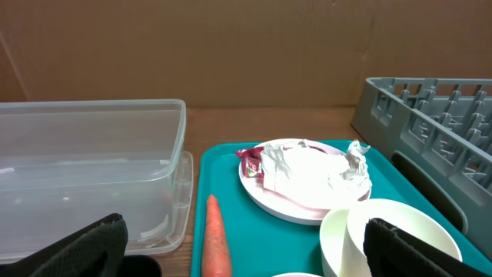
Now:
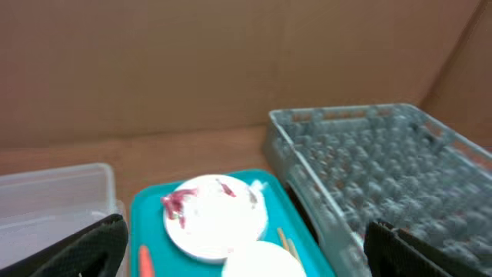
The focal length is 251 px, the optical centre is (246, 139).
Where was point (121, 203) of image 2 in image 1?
[189, 155]
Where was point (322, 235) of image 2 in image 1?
[468, 214]
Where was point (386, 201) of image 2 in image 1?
out of view
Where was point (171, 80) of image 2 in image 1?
[252, 42]
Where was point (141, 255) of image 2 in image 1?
[209, 204]
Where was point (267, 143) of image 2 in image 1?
[359, 116]
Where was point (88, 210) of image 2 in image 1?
[157, 159]
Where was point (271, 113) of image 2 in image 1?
[368, 79]
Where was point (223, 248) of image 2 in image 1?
[313, 211]
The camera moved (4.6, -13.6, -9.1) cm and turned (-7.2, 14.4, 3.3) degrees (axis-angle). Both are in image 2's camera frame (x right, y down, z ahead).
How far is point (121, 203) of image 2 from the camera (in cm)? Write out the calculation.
Match in image 1: (189, 155)
Lens distortion: small
Corrected for the turn = (189, 155) rotated by (7.2, -14.4, -3.3) degrees = (117, 129)
Disparity in y = 129 − 203 = -74 px
Pixels from centre = 129 − 139 = -10 px
Depth = (focal length × move down − pixels from centre × move ahead) ÷ disparity = (251 × (-13.6) − (-10) × (-9.1)) ÷ (-74) = (-3413.6 − 91) ÷ (-74) = -3504.6 ÷ (-74) = 47.4 cm
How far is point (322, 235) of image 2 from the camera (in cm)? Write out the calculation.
Match in image 1: (468, 214)
Lens distortion: small
Corrected for the turn = (468, 214) rotated by (7.2, -14.4, -3.3) degrees = (373, 163)
Disparity in y = 163 − 235 = -72 px
Pixels from centre = 163 − 139 = 24 px
Depth = (focal length × move down − pixels from centre × move ahead) ÷ disparity = (251 × (-13.6) − 24 × (-9.1)) ÷ (-72) = (-3413.6 − (-218.4)) ÷ (-72) = -3195.2 ÷ (-72) = 44.4 cm
